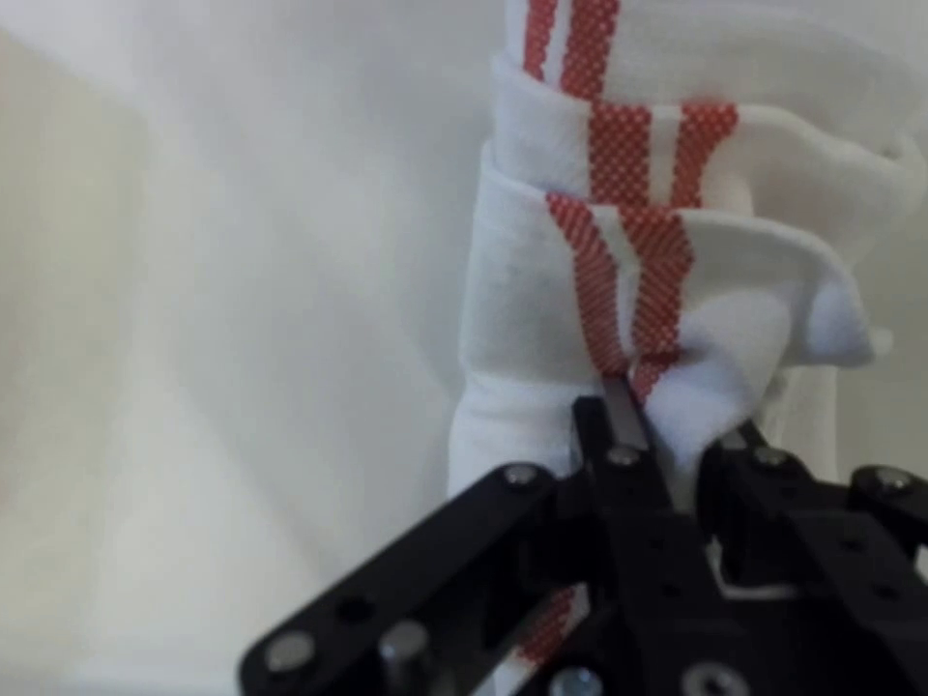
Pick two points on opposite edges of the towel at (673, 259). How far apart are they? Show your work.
Physical size ≈ 7.5 cm
Endpoints: (471, 237), (855, 280)
Size in the image = sqrt((855 - 471)^2 + (280 - 237)^2) = 386 px
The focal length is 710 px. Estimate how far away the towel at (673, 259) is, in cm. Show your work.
Depth = focal length * physical size / size in the image = 710 * 7.5 / 386 = 13.8 cm
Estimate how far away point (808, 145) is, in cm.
13.1
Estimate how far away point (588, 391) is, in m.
0.156
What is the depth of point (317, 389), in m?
0.187
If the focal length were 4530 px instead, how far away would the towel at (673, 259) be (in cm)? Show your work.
Depth = focal length * physical size / size in the image = 4530 * 7.5 / 386 = 88.0 cm
